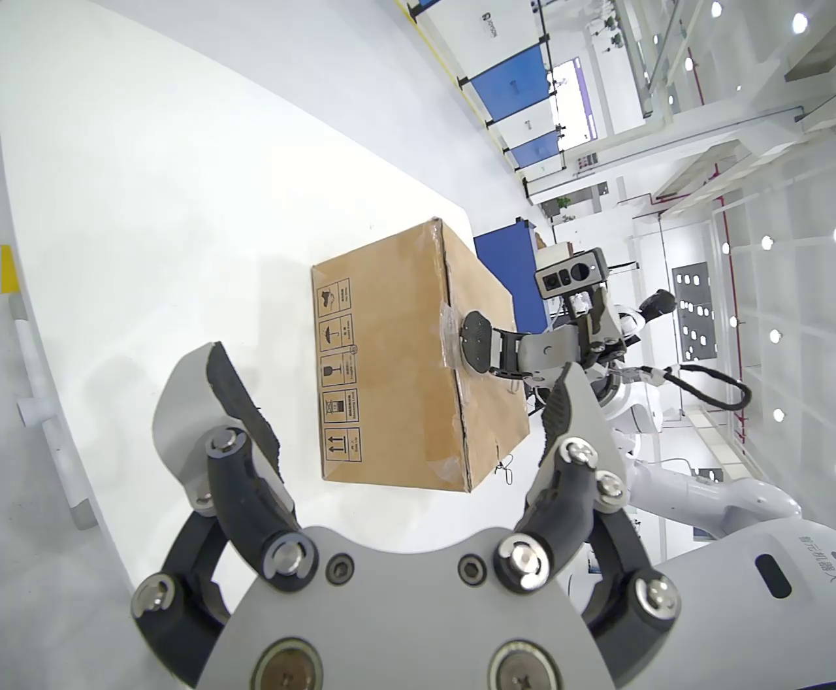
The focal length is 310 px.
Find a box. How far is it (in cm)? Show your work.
Pixel: (392, 365)
Edges: (413, 226), (426, 489)
Apparent size = √((426 - 413)² + (489 - 226)²) = 263 px
Real size ≈ 24.1 cm
Depth = focal length × real size / apparent size = 310 × 24.1 / 263 = 28.4 cm
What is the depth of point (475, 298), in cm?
34.2
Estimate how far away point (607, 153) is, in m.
5.046
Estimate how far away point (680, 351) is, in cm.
563.3
